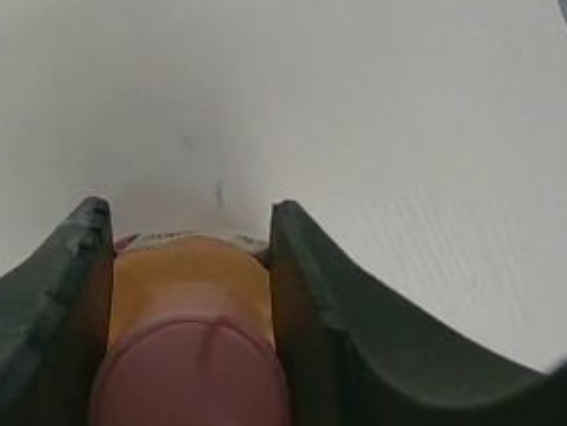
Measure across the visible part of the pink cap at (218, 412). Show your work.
Physical size ~ 2.7 cm
Edges: (90, 412), (288, 412)
Size in pixels = 288 - 90 = 198 px
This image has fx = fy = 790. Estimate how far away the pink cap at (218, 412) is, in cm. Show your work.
Depth = focal length * physical size / size in pixels = 790 * 2.7 / 198 = 10.8 cm
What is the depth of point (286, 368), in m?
0.120
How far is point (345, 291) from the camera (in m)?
0.100
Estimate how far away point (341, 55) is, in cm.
33.0
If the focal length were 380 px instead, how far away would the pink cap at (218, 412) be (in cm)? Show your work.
Depth = focal length * physical size / size in pixels = 380 * 2.7 / 198 = 5.2 cm
